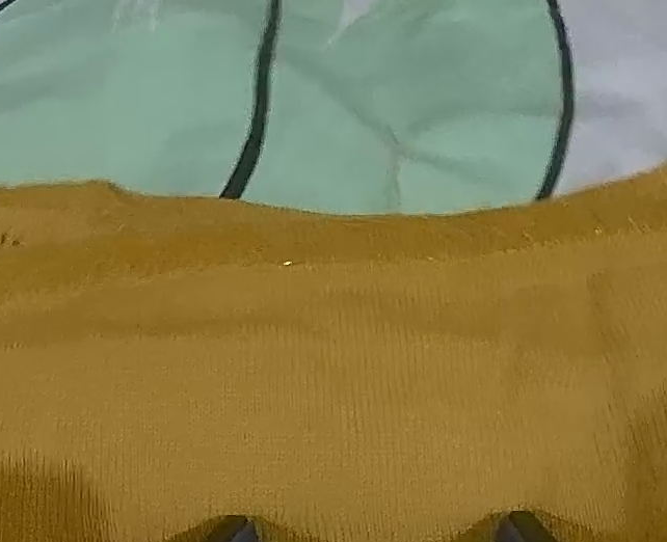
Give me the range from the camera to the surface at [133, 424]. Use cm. About 14.9 centimetres.
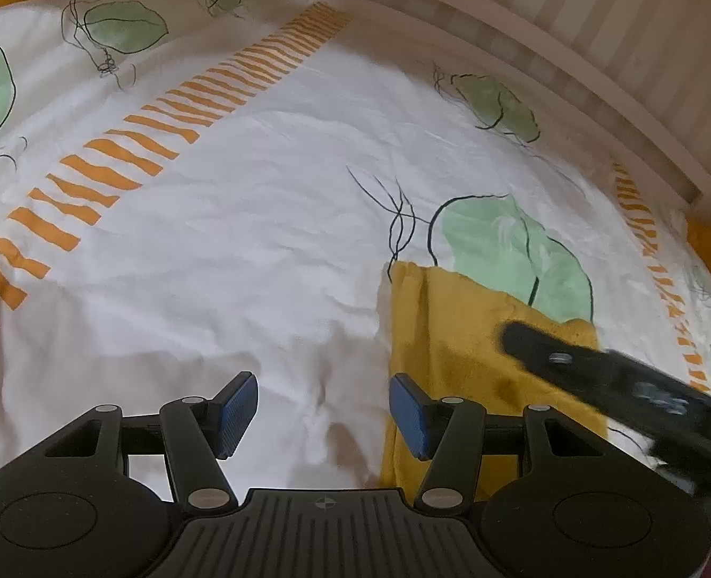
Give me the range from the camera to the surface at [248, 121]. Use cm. About 39.7 centimetres.
